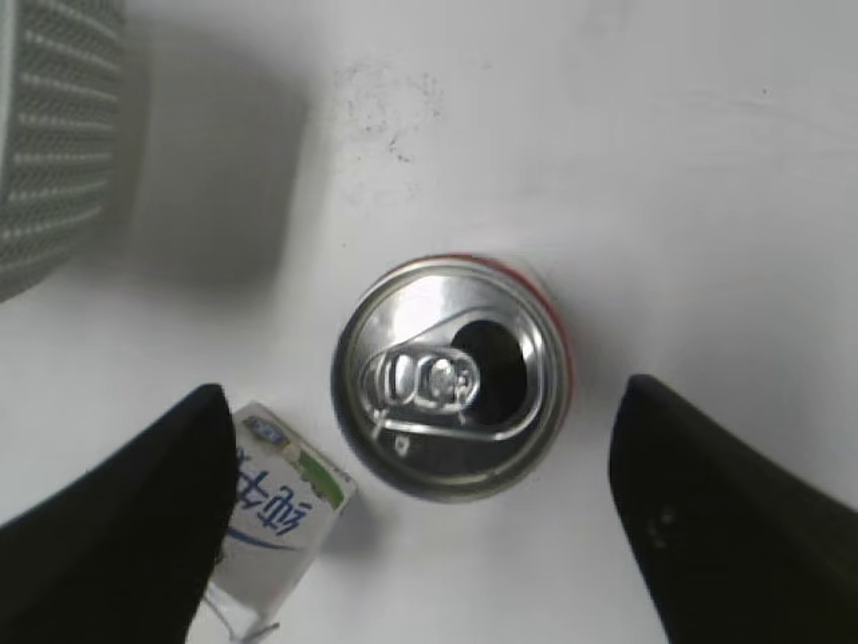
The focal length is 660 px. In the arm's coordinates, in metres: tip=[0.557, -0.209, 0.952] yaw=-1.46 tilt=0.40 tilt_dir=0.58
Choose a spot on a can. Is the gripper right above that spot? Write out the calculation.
Can: pixel (451, 374)
Spot straight below the gripper: (441, 408)
Error right in the picture ≈ 0.002 m
Error up in the picture ≈ 0.007 m
Picture right, in the arm's axes = (cos(yaw), sin(yaw)) = (cos(-1.46), sin(-1.46)) = (0.111, -0.994)
Picture up, in the arm's axes = (-sin(yaw), cos(yaw)) = (0.994, 0.111)
Move = error right × picture right + error up × picture up = 0.002 × (0.111, -0.994) + 0.007 × (0.994, 0.111) = (0.007, -0.001) m
Target = tip + move = (0.557, -0.209) + (0.007, -0.001) = (0.564, -0.210) m
Distance to move = √(0.007² + (-0.001)²) = 0.007 m
Lined up (within 0.02 m)? 0.007 < 0.02, so yes
